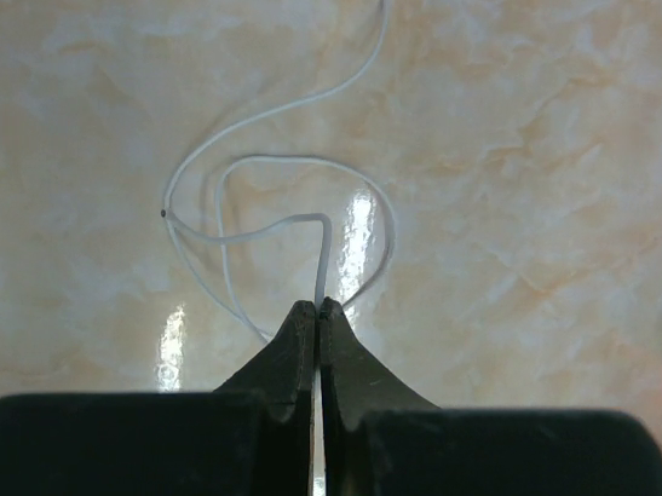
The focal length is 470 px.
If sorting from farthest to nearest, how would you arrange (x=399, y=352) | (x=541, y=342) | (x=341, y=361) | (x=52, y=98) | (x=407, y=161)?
(x=541, y=342), (x=399, y=352), (x=407, y=161), (x=52, y=98), (x=341, y=361)

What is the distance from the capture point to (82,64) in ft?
0.653

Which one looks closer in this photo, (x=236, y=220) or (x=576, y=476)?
(x=576, y=476)

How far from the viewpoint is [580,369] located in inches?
13.28

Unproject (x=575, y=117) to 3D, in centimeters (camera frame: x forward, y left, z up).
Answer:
(27.9, -14.3, 7.6)

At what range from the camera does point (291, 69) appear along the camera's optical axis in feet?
0.738

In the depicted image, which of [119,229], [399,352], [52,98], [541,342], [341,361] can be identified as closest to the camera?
[341,361]

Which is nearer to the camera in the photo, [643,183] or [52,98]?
[52,98]

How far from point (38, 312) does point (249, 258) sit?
4.11 inches

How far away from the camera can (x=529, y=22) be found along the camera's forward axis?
0.835 feet

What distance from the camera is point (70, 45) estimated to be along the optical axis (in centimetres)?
19.6

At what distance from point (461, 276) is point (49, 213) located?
0.223 metres

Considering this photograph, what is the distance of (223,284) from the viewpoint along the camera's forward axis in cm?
24.4

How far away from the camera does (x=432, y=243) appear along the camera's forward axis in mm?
274

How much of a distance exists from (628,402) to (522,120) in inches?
9.53

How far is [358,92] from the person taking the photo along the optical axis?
0.238m

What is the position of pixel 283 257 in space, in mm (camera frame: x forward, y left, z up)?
(249, 25, -5)

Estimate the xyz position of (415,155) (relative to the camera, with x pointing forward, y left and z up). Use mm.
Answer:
(256, -45, 50)

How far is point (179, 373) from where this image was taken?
0.250 m

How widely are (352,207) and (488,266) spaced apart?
3.83 inches

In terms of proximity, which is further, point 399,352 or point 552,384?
point 552,384

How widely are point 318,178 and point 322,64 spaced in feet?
0.180

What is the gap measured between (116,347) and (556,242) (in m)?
0.264
